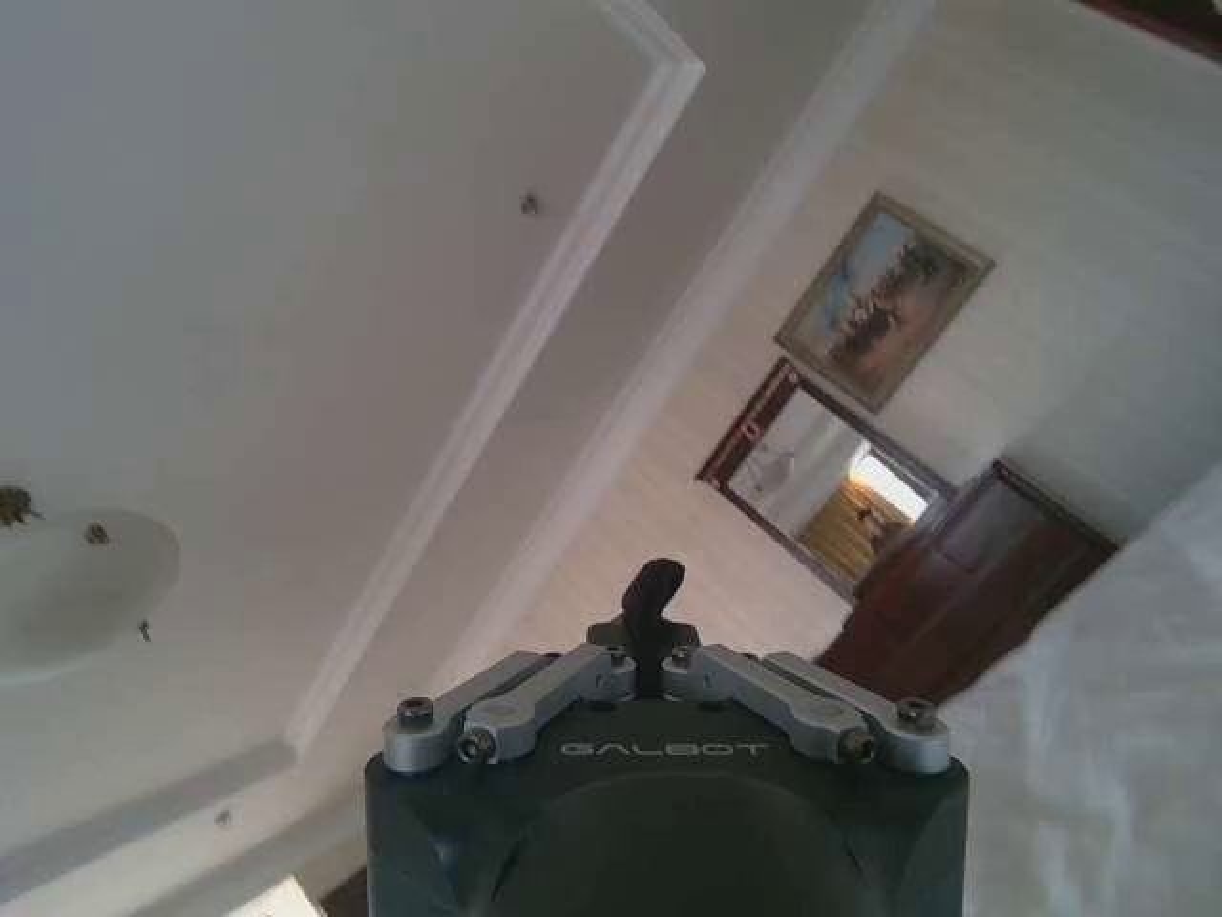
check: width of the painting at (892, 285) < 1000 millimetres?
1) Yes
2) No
1) Yes
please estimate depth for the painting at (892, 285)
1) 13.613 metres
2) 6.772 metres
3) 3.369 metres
3) 3.369 metres
